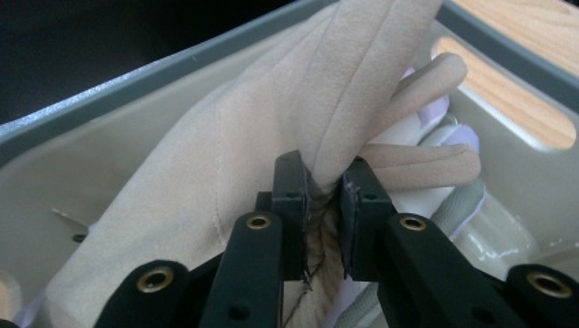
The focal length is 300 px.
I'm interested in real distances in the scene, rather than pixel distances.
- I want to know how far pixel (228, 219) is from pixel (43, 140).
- 132 mm
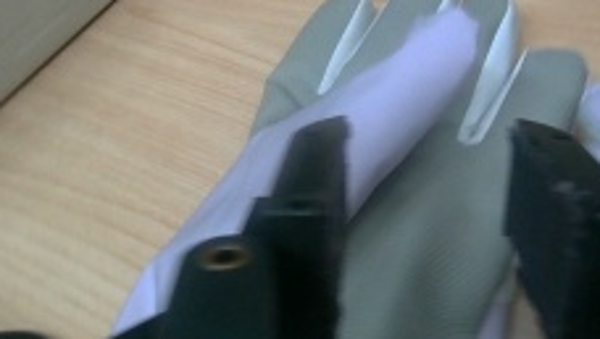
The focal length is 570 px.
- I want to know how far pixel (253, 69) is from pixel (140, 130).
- 55 mm
